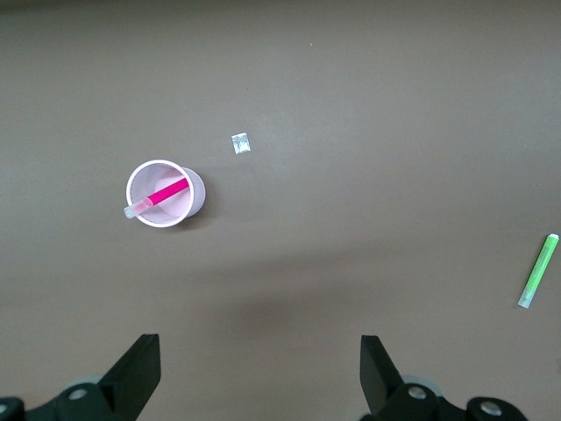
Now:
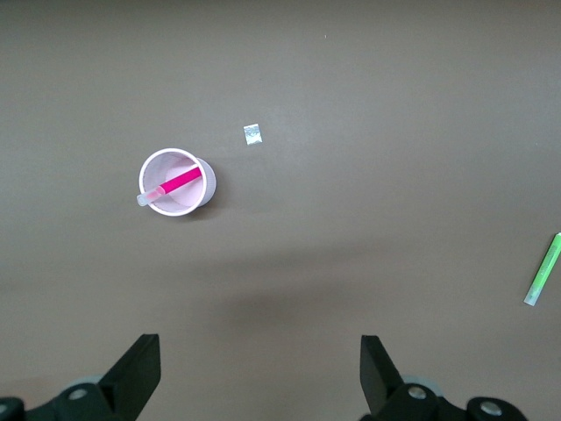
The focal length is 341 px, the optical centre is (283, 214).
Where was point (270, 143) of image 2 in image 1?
[258, 151]
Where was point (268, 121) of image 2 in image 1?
[256, 130]
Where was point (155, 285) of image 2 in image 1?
[146, 297]
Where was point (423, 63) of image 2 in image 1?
[409, 68]
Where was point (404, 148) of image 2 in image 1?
[393, 153]
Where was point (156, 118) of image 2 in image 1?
[144, 130]
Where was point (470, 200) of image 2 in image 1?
[460, 203]
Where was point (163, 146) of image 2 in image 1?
[151, 158]
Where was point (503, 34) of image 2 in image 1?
[488, 38]
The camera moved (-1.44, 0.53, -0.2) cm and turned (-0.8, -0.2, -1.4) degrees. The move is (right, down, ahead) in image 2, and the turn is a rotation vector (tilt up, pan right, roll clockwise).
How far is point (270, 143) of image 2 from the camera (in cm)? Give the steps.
Same point in image 1: (258, 151)
Lens distortion: small
Corrected for the turn = (258, 151) rotated by (0.8, 0.2, 1.4) degrees = (261, 145)
Disparity in x = 261 - 270 = -9 px, too small to triangulate
Estimated depth ≈ 54.0 cm
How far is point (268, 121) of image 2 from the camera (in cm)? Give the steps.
Same point in image 1: (256, 130)
Lens distortion: small
Corrected for the turn = (256, 130) rotated by (0.8, 0.2, 1.4) degrees = (259, 124)
Disparity in x = 259 - 268 = -9 px, too small to triangulate
Estimated depth ≈ 53.6 cm
